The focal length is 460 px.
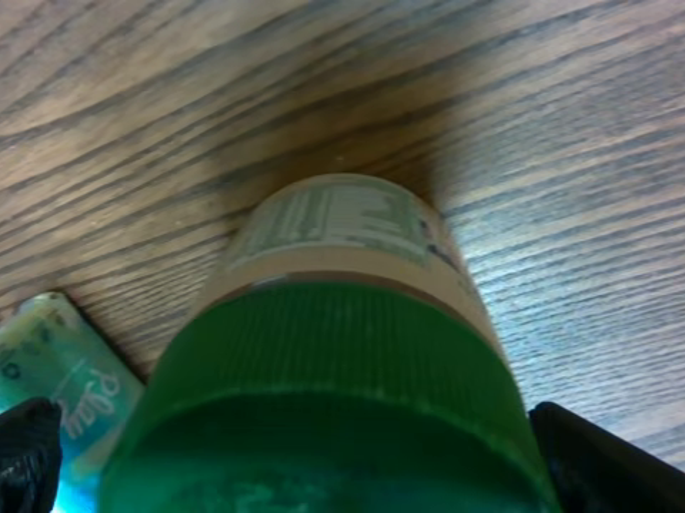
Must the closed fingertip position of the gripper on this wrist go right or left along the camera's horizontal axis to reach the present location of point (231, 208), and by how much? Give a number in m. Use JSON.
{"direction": "left", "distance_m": 0.024}

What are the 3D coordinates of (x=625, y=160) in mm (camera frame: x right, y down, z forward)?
(72, -24, 123)

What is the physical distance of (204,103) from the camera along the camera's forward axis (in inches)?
4.68

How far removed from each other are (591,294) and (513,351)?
2.8 centimetres

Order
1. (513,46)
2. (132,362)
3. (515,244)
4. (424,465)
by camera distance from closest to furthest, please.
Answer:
(424,465), (513,46), (515,244), (132,362)

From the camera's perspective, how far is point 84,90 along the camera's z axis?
0.387 ft

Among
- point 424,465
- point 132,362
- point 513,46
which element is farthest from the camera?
point 132,362

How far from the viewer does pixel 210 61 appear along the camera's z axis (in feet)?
0.375

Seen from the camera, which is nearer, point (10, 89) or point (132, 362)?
point (10, 89)

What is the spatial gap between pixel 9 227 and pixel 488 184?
14.4cm

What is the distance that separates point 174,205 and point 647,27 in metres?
0.125

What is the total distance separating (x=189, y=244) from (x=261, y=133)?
0.041 metres

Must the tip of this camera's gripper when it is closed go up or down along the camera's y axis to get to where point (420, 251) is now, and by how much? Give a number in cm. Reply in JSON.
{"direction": "up", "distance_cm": 3.5}

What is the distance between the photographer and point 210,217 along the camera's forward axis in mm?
133

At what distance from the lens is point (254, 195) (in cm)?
13.0

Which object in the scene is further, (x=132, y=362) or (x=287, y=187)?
(x=132, y=362)

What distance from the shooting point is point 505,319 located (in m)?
0.145

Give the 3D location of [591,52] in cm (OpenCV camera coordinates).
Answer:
(5.8, -4.8, 11.2)

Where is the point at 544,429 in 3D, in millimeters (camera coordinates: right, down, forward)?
(38, 33, 92)

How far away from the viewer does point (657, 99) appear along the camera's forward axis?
0.116m

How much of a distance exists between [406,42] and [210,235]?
0.245ft

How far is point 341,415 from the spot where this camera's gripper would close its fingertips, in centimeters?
4.6

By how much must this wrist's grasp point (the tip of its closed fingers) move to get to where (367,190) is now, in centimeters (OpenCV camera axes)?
(1.4, -5.0, 1.8)

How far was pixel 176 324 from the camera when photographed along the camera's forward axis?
0.150 m

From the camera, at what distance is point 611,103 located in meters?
0.117

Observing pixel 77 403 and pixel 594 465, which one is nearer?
pixel 594 465

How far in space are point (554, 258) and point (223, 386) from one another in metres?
0.111
